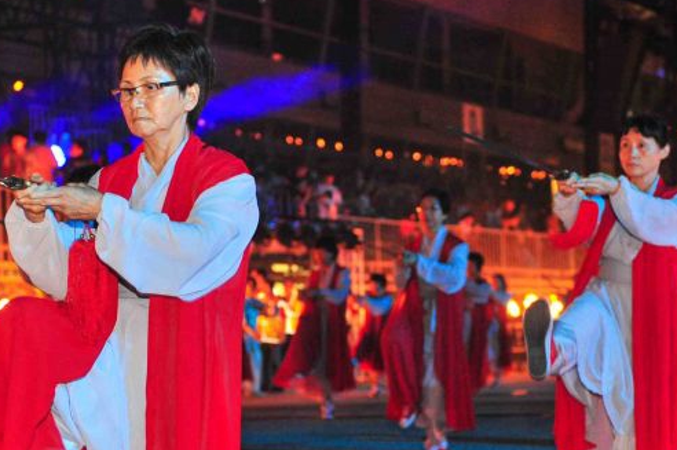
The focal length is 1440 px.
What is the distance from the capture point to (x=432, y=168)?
3010 centimetres

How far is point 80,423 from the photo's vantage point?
154 inches

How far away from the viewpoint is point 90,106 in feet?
72.5

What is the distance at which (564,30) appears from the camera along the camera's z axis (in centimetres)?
3996

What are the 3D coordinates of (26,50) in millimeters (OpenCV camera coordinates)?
(-5094, -2849, 23978)

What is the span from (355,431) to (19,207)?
10.6 m

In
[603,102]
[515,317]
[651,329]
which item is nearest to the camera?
[651,329]

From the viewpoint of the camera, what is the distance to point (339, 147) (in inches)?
1071

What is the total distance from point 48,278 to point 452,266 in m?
7.29

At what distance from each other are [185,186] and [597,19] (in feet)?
89.8

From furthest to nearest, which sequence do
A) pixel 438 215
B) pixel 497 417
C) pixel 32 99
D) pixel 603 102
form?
1. pixel 603 102
2. pixel 32 99
3. pixel 497 417
4. pixel 438 215

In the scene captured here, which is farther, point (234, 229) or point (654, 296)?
point (654, 296)

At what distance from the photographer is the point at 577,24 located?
40.4 m

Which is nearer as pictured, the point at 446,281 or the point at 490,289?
the point at 446,281

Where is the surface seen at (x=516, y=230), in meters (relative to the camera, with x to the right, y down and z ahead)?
(3.68, 0.11, 29.57)

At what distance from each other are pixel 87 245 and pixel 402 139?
95.2ft

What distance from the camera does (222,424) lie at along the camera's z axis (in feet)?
12.7

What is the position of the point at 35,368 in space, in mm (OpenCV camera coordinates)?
(-803, 380, 3827)

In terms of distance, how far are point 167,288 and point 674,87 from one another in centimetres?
3236

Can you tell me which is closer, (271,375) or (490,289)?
(490,289)

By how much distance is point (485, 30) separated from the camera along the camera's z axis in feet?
120

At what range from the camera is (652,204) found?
606 centimetres

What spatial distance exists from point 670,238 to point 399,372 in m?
6.35
